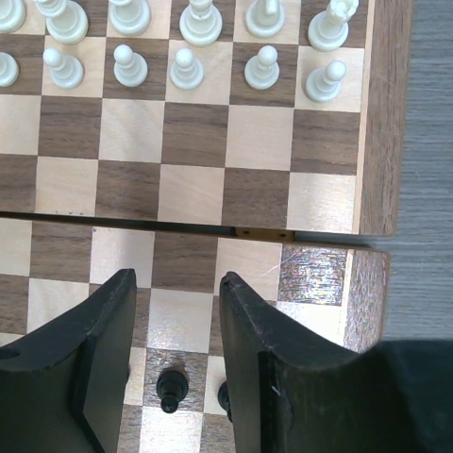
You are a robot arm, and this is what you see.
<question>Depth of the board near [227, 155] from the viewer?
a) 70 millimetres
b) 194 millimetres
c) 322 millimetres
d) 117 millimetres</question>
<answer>b</answer>
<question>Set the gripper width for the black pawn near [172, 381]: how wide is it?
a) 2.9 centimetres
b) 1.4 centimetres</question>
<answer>b</answer>
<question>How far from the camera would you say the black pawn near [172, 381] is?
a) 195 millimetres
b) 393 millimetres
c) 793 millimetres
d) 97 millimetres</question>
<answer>a</answer>
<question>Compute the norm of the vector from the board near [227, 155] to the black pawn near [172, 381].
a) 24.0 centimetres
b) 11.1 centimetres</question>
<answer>b</answer>
